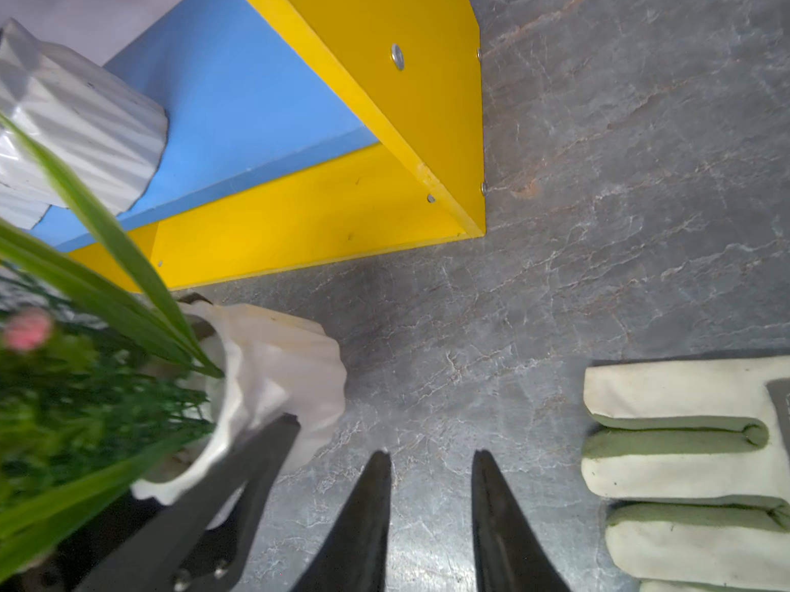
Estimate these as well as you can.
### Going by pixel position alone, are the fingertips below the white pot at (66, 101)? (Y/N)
Y.

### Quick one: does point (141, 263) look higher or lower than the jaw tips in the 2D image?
Higher.

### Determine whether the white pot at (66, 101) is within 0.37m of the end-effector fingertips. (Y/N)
Y.

